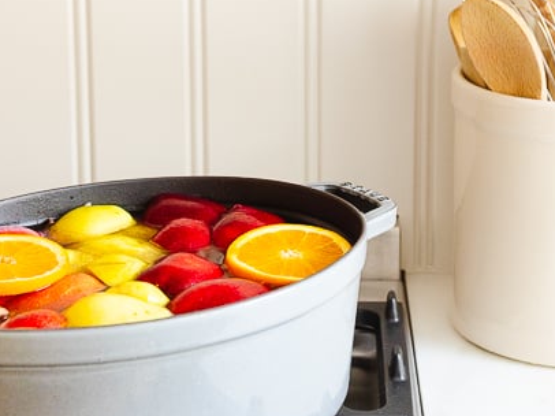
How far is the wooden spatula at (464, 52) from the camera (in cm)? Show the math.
Edge pixels: (453, 9), (478, 86)
Physical span ≈ 6.4 cm
Span in the image = √((478 − 453)² + (86 − 9)²) = 81 px
Focal length ≈ 1310 px
Depth = focal length × physical span ÷ span in the image = 1310 × 6.4 ÷ 81 = 103.5 cm
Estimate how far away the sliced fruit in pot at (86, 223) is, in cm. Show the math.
Edge pixels: (48, 236), (131, 214)
Physical span ≈ 5.7 cm
Span in the image = √((131 − 48)² + (236 − 214)²) = 86 px
Depth = focal length × physical span ÷ span in the image = 1310 × 5.7 ÷ 86 = 86.8 cm
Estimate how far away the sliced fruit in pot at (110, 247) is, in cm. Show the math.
Edge pixels: (68, 245), (164, 251)
Physical span ≈ 6.2 cm
Span in the image = √((164 − 68)² + (251 − 245)²) = 96 px
Depth = focal length × physical span ÷ span in the image = 1310 × 6.2 ÷ 96 = 84.6 cm
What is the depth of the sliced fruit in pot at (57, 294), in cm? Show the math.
Edge pixels: (10, 319), (97, 279)
Physical span ≈ 5.7 cm
Span in the image = √((97 − 10)² + (319 − 279)²) = 96 px
Depth = focal length × physical span ÷ span in the image = 1310 × 5.7 ÷ 96 = 77.8 cm
